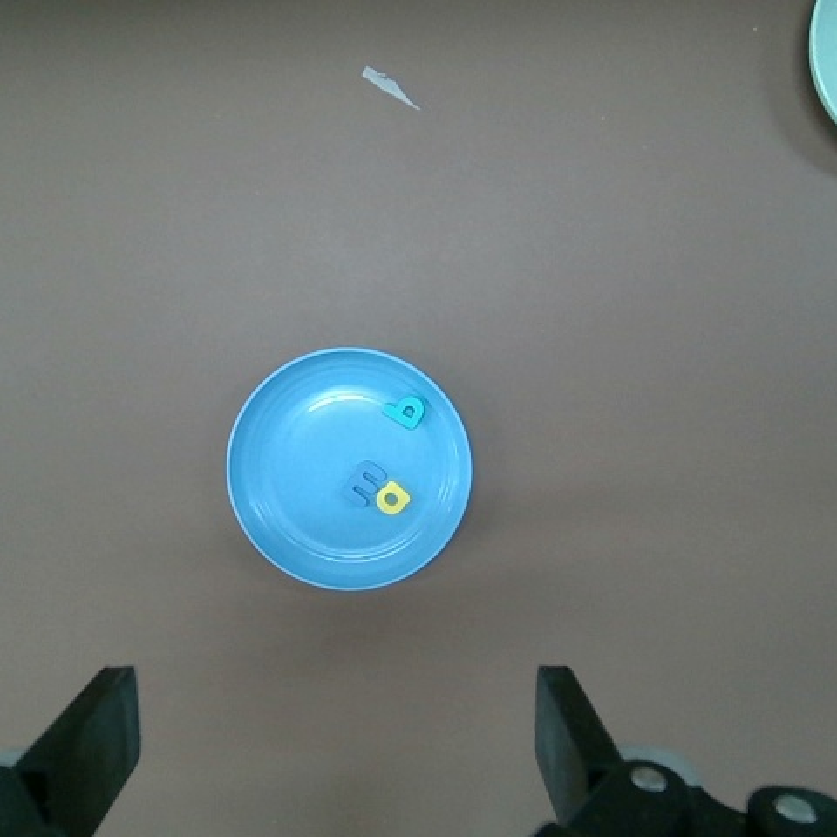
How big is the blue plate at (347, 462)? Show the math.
True size ≈ 19.6 cm
Edge pixels: (263, 383), (435, 556)
Size in pixels = √((435 − 263)² + (556 − 383)²) = 244 px
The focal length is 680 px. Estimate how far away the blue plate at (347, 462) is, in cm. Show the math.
Depth = focal length × true size / size in pixels = 680 × 19.6 / 244 = 54.6 cm
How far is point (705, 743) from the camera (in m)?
0.58
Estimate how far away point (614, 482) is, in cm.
56.6
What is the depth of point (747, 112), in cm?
54.0
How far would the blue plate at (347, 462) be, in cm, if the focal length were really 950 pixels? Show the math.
Depth = focal length × true size / size in pixels = 950 × 19.6 / 244 = 76.3 cm
